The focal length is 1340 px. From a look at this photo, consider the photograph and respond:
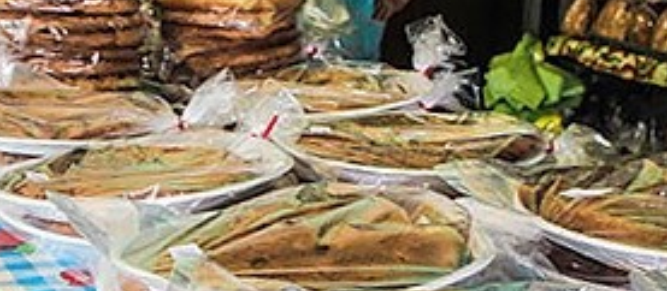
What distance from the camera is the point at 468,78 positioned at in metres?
1.98

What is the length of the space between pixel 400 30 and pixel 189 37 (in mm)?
1778

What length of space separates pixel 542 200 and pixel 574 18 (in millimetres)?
1797

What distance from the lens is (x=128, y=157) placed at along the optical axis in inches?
57.4

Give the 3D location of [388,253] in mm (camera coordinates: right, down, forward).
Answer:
(45, 89, 1122)

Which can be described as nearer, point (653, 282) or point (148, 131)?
point (653, 282)

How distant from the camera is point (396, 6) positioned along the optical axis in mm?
3465

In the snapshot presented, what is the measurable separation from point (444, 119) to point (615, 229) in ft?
1.77

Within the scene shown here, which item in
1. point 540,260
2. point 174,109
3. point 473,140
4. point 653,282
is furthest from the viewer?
point 174,109

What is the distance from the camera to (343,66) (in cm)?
208

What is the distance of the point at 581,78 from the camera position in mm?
3119

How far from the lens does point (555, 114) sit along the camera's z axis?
3.08 m

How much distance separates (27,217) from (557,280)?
1.81 feet

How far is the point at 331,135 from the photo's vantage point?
61.9 inches

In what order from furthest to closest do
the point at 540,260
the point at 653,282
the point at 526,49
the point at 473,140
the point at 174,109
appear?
the point at 526,49
the point at 174,109
the point at 473,140
the point at 540,260
the point at 653,282

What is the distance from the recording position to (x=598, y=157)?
149 centimetres

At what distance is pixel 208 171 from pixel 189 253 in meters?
0.32

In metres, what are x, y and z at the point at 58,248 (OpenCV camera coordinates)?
(-0.27, 0.10, 1.32)

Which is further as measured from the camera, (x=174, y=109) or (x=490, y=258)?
(x=174, y=109)

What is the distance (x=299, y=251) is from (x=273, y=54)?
995mm

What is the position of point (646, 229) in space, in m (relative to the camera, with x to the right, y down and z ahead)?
(0.26, 0.07, 1.16)

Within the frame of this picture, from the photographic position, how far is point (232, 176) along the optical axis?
138 cm

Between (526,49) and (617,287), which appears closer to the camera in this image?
(617,287)
